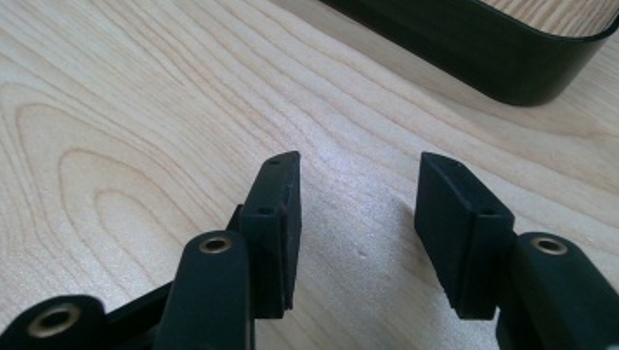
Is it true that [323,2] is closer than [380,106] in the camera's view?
No

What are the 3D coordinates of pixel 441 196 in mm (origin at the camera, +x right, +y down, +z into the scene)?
(29, 5, 81)

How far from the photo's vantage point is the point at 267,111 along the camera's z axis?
0.433ft

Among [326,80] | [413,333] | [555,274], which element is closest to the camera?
[555,274]

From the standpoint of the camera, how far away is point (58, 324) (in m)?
0.055

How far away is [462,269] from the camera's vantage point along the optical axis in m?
0.071

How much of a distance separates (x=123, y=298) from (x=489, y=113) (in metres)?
0.127

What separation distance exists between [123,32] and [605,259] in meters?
0.186

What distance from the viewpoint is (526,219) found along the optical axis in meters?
0.108

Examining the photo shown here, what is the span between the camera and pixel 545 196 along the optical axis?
111mm

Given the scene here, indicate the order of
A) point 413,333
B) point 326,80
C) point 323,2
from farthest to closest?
point 323,2, point 326,80, point 413,333

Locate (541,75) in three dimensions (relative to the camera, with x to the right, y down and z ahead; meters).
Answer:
(0.073, -0.031, 0.114)

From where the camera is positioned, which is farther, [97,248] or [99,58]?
[99,58]

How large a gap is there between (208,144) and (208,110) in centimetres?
1.5

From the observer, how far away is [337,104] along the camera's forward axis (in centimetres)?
13.2

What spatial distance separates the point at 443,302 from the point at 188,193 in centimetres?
8.0

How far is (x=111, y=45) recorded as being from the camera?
0.152m

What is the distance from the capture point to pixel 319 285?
10.2cm

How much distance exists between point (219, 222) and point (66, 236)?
4.4 centimetres

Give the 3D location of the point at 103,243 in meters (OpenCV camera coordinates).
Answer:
(-0.059, 0.020, 0.110)

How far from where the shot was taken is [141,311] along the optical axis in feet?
0.207

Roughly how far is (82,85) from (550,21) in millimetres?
177

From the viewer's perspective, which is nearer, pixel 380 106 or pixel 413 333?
pixel 413 333
